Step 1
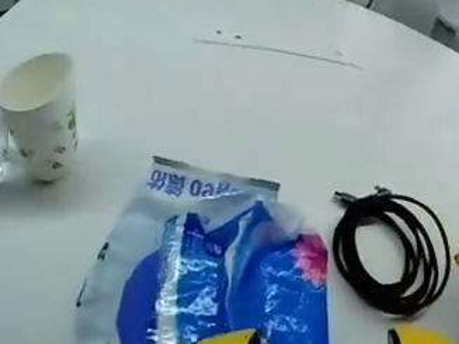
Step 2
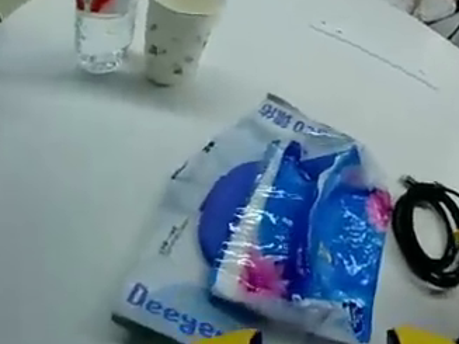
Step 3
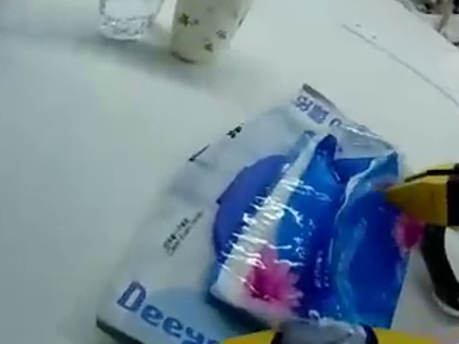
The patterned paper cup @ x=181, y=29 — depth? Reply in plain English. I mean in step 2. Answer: Roughly 21.2 cm from the viewpoint.
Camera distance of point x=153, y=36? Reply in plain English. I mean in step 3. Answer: 24.5 cm or so.
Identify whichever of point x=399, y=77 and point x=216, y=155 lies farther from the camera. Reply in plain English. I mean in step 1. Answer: Probably point x=399, y=77.
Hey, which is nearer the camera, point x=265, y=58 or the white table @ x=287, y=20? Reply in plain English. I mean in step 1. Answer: Point x=265, y=58 is nearer the lens.
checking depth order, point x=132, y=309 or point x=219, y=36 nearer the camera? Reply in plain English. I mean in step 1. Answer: Should be point x=132, y=309.
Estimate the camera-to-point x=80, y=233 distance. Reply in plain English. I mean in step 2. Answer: Approximately 17.5 cm.
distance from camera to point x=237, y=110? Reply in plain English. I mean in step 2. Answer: Close to 27.1 cm.
